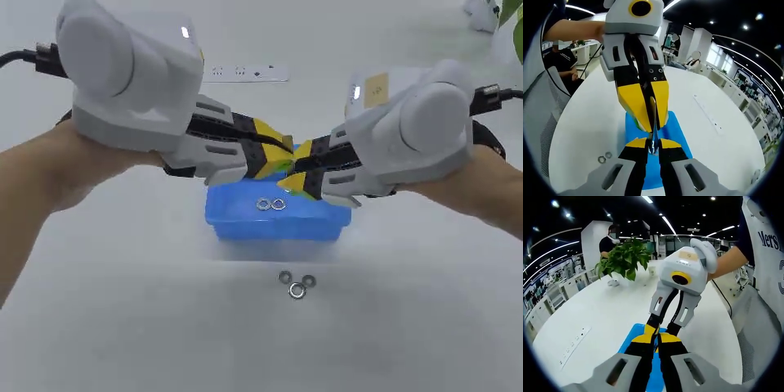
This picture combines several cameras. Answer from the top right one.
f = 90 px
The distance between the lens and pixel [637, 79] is 8 cm.
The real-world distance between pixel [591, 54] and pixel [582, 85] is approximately 392 cm.
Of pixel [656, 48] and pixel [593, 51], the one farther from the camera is pixel [593, 51].
